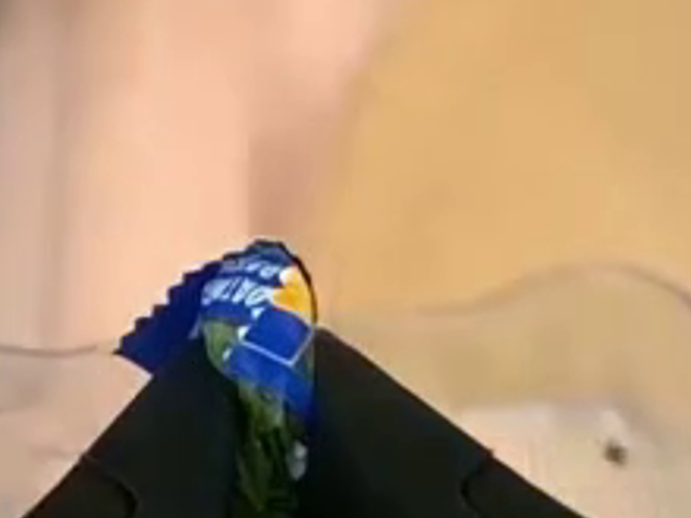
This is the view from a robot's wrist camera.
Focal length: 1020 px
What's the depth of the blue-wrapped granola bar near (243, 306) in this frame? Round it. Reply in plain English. The blue-wrapped granola bar near (243, 306) lies at roughly 10 centimetres from the camera.
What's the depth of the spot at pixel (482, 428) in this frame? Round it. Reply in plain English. The spot at pixel (482, 428) lies at roughly 37 centimetres from the camera.
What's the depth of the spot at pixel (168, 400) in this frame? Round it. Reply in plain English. The spot at pixel (168, 400) lies at roughly 9 centimetres from the camera.
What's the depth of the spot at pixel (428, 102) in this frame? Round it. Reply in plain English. The spot at pixel (428, 102) lies at roughly 42 centimetres from the camera.
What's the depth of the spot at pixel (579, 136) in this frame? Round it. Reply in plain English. The spot at pixel (579, 136) lies at roughly 40 centimetres from the camera.
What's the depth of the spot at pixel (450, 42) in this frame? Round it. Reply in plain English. The spot at pixel (450, 42) lies at roughly 43 centimetres from the camera.
